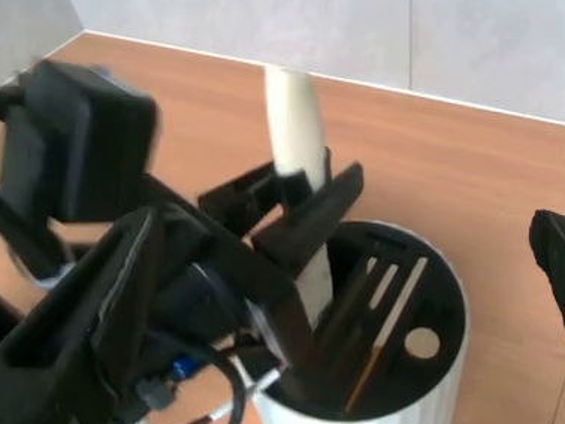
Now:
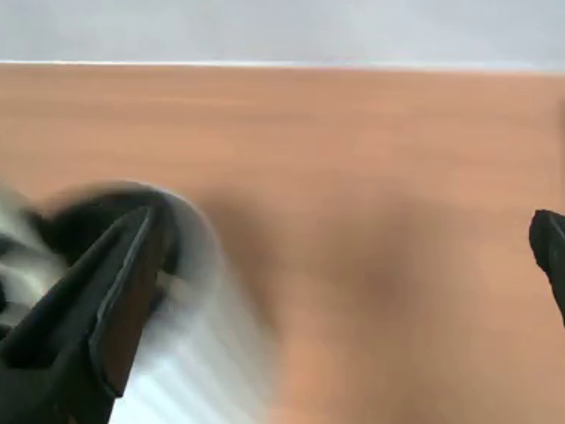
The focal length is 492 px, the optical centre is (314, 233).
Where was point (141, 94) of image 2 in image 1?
[352, 108]
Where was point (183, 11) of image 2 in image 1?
[419, 38]
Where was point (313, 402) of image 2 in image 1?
out of view
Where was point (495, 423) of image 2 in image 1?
out of view
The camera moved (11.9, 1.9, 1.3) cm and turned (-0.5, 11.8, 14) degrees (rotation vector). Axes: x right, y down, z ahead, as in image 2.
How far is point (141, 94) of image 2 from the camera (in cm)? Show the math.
In image 1: (352, 108)
Lens distortion: small
Corrected for the turn = (352, 108) rotated by (0.5, -11.8, -14) degrees = (219, 109)
Parallax in x = 219 - 141 = 78 px
Pixels from centre = 219 - 314 = -95 px
Depth = (focal length × move right - pixels from centre × move ahead) / parallax = (492 × 11.9 - (-95) × 1.3) / 78 = (5854.8 - (-123.5)) / 78 = 5978.3 / 78 = 76.6 cm
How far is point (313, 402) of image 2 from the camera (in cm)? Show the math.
In image 1: out of view, so can't triangulate
Depth ≈ 42.9 cm
